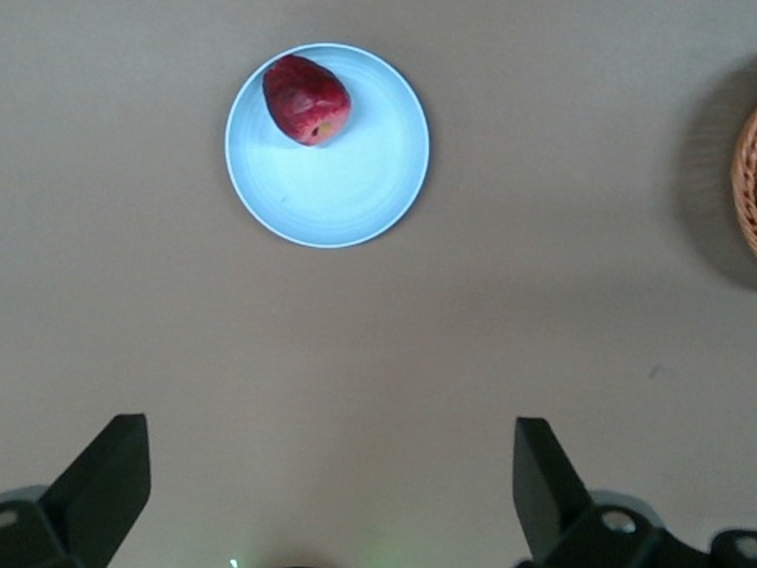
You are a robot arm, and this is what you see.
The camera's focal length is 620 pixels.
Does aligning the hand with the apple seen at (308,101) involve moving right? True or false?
false
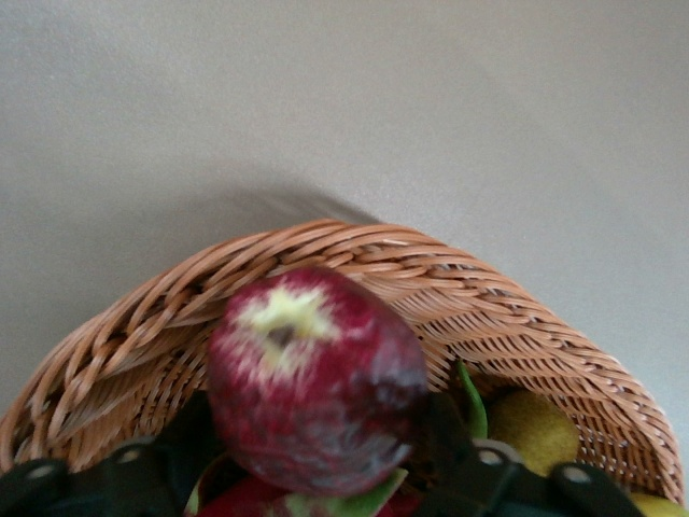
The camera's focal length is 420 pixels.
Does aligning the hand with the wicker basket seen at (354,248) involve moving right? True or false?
true
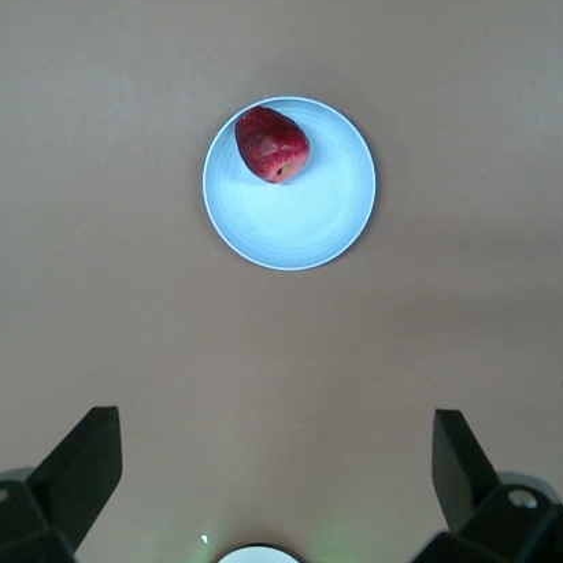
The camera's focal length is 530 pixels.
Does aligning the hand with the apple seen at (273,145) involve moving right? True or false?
false
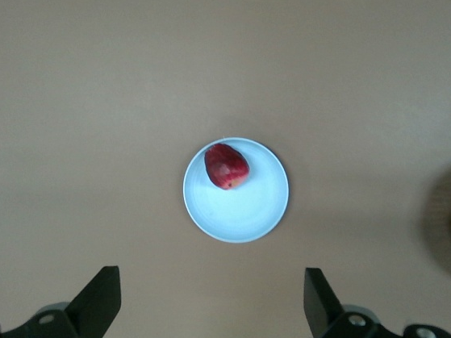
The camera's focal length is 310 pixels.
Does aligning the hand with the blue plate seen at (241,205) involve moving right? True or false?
true
